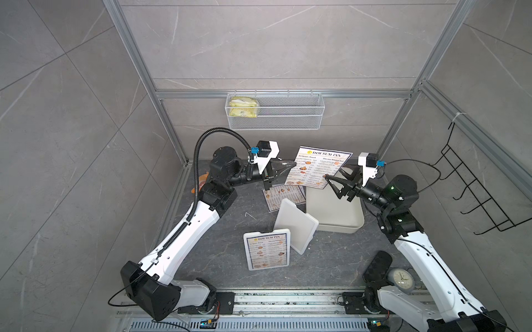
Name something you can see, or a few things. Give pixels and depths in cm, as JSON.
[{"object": "rear menu holder with menu", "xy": [302, 226], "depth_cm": 75.2}, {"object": "dim sum inn menu sheet", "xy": [269, 251], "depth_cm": 76.7}, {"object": "front white menu holder", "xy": [271, 249], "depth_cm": 76.3}, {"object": "small analog clock", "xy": [401, 279], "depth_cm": 76.8}, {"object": "black remote-like pad", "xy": [378, 269], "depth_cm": 80.5}, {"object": "white wire mesh basket", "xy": [304, 113], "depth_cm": 90.6}]
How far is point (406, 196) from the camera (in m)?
0.486
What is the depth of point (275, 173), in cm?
54.7
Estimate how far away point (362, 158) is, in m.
0.555
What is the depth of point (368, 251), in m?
0.880
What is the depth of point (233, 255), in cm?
87.1
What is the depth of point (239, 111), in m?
0.883
